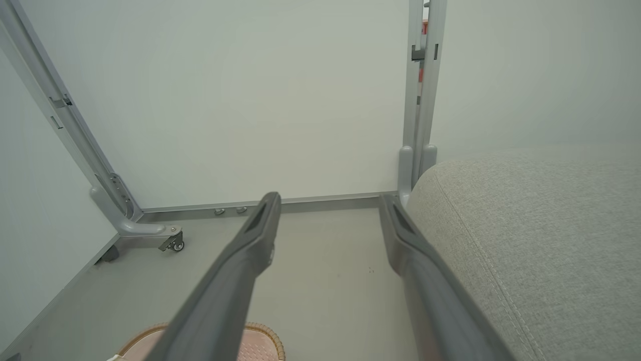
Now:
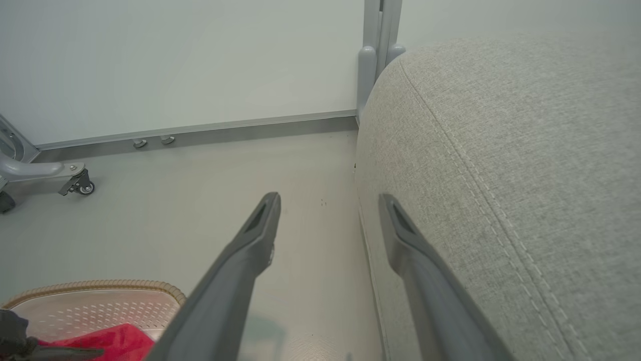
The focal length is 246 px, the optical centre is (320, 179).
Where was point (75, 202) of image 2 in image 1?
[167, 257]
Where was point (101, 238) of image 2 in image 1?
[188, 289]
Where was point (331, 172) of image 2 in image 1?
[377, 244]
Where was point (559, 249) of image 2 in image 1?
[529, 301]
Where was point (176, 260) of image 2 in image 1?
[250, 313]
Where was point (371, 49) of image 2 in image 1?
[409, 148]
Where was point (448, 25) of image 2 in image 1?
[471, 130]
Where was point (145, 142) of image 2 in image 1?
[223, 211]
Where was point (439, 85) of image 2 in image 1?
[462, 196]
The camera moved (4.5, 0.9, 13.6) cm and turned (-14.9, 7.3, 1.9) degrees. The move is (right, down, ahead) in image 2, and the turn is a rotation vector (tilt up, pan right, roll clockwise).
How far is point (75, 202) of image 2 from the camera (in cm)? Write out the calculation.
In image 1: (167, 257)
Lens distortion: too large to triangulate
Estimated depth ≈ 57.2 cm
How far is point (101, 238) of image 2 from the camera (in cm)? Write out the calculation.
In image 1: (188, 289)
Lens distortion: too large to triangulate
Estimated depth ≈ 49.6 cm
